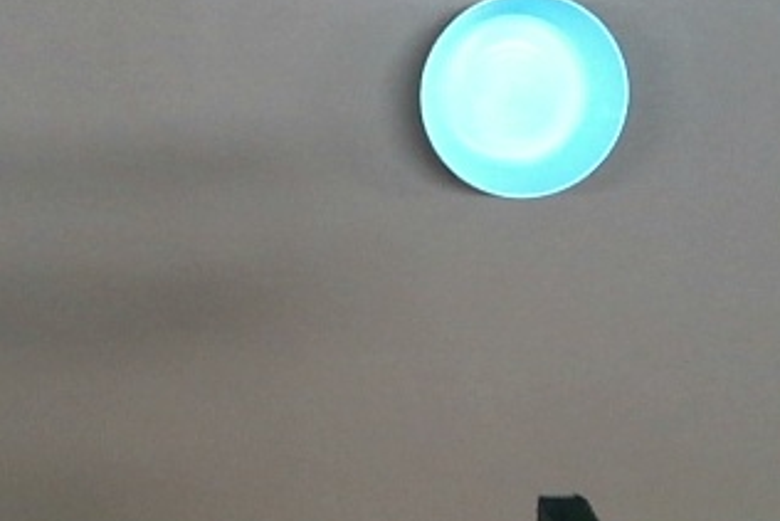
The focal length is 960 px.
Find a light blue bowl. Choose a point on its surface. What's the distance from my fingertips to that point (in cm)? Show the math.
Where the fingertips would meet: at (256, 514), depth ≈ 16.4 cm
Light blue bowl: at (524, 95), depth ≈ 58.8 cm
Ahead = object depth - fingertip depth = 58.8 - 16.4 = 42.4 cm
Right of the fingertips ≈ 13.7 cm
Down from the fingertips ≈ -10.4 cm
Total distance = √(ahead² + right² + down²) = √(42.4² + 13.7² + (-10.4)²) = 45.8 cm
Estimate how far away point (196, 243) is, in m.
0.616
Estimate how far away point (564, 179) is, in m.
0.581
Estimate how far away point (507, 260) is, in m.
0.611
